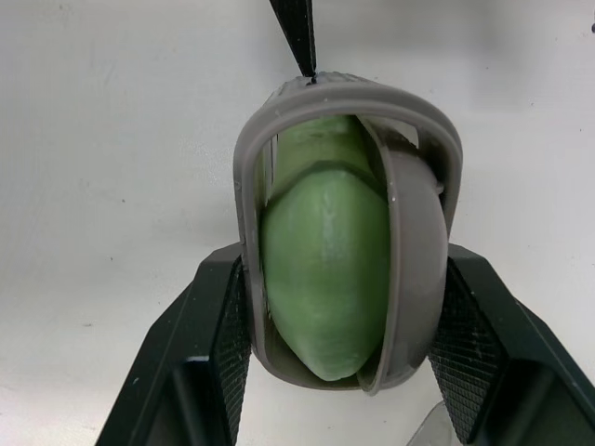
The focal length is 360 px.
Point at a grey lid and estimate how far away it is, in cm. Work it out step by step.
Location: (422, 177)
Edge pixels: (238, 217), (447, 248)
Size in pixels = sqrt((447 - 238)^2 + (248 - 217)^2) = 211 px
True size: about 3.9 cm
Distance = focal length * true size / size in pixels = 360 * 3.9 / 211 = 6.7 cm
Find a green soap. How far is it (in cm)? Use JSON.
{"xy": [325, 237], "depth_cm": 6.2}
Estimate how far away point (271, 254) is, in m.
0.069
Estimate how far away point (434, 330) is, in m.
0.067
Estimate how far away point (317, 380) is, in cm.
7.9
